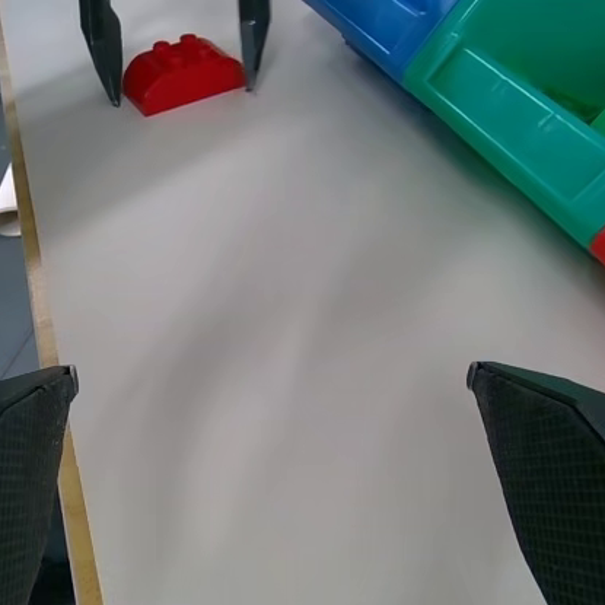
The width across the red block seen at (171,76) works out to 3 cm.
